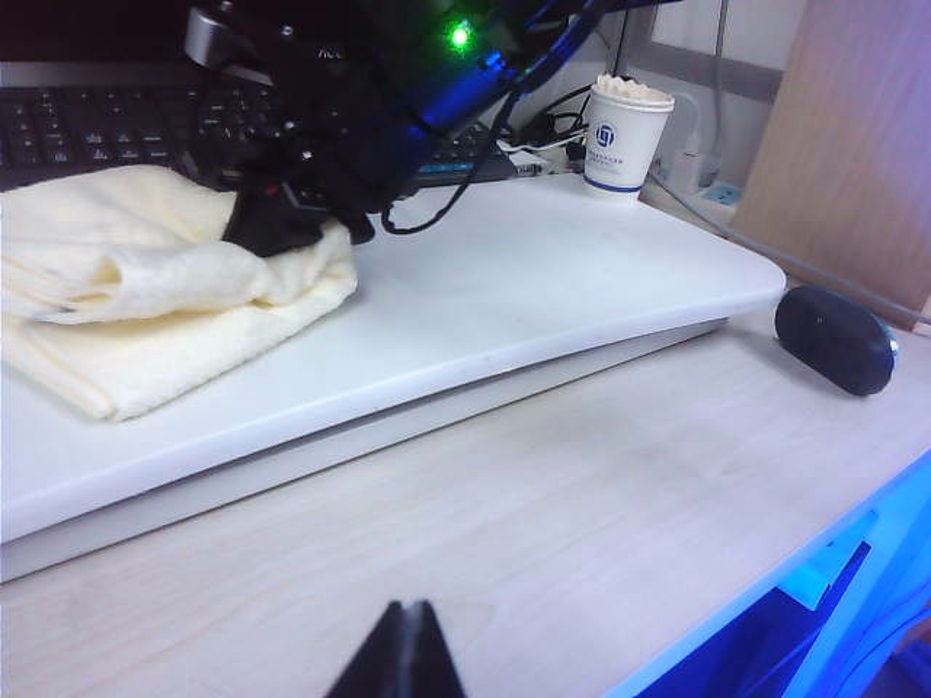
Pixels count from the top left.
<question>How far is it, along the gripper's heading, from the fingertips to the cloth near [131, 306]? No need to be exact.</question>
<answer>181 mm</answer>
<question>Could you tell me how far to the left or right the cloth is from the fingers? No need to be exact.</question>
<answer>134 mm to the left</answer>
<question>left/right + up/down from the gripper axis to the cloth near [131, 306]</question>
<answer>134 mm to the left / 36 mm down</answer>
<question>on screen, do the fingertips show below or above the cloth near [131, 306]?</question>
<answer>below</answer>
